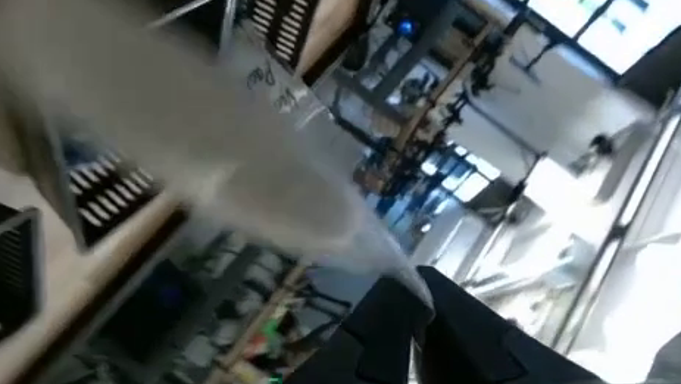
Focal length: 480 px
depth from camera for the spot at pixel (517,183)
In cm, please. 431.5 centimeters
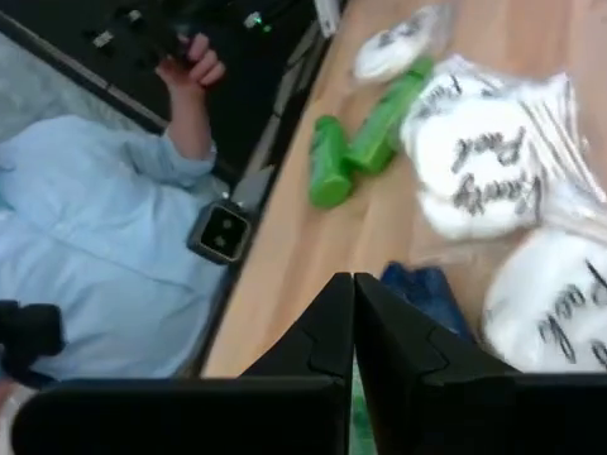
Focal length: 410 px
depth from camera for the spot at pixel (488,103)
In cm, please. 22.0 centimeters
